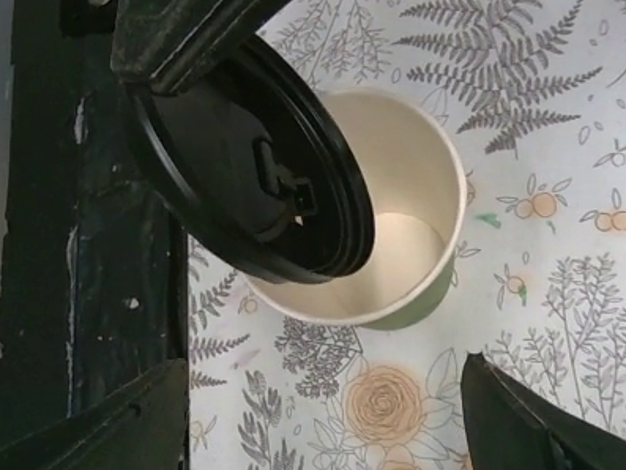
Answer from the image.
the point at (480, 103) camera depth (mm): 335
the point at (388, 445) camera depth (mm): 297
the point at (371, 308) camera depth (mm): 319
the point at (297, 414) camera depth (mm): 316
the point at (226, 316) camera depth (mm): 343
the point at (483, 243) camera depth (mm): 313
